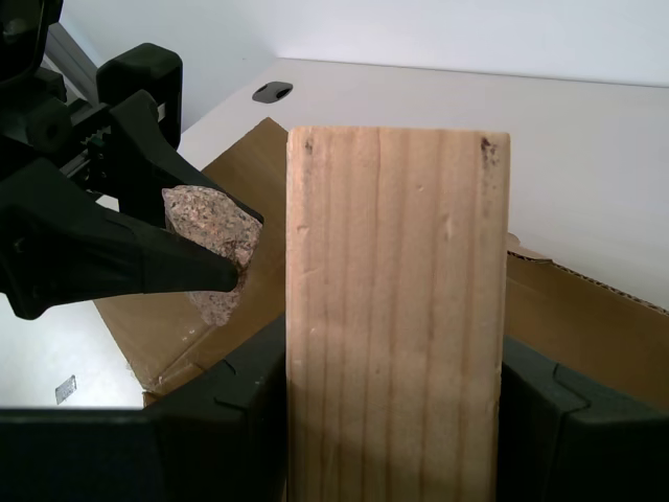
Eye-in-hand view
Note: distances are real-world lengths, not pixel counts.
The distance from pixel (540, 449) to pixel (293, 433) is 4 centimeters.
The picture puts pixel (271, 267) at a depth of 27 centimeters.
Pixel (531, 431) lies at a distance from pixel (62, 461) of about 6 centimeters.
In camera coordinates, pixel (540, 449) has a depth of 6 centimeters.
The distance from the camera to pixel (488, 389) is 7 centimeters.
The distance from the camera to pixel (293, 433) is 8 centimeters.
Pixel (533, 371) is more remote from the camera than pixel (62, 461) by 3 centimeters.
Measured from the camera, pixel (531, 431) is 7 centimeters away.
